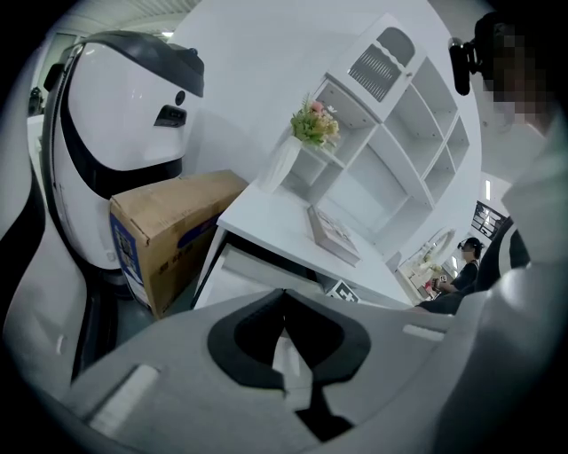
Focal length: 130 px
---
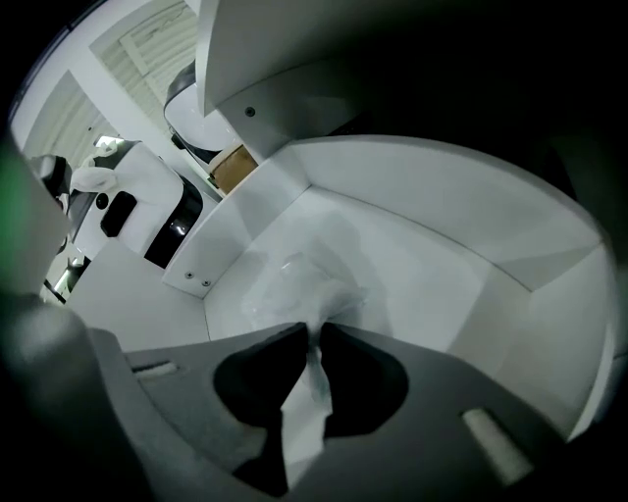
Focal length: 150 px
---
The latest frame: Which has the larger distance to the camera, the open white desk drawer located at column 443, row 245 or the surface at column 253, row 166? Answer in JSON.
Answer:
{"answer": "surface at column 253, row 166"}
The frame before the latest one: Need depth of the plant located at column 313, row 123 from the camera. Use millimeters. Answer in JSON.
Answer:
{"answer_mm": 354}
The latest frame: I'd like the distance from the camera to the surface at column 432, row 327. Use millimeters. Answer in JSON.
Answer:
{"answer_mm": 96}
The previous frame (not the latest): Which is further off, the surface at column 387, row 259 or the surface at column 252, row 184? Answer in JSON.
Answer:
{"answer": "surface at column 387, row 259"}
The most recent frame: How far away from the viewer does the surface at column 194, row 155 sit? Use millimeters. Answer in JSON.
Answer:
{"answer_mm": 517}
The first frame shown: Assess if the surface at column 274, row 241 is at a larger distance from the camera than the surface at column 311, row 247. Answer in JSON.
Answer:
{"answer": false}
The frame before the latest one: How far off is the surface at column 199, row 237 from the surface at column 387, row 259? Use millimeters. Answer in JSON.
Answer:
{"answer_mm": 1169}
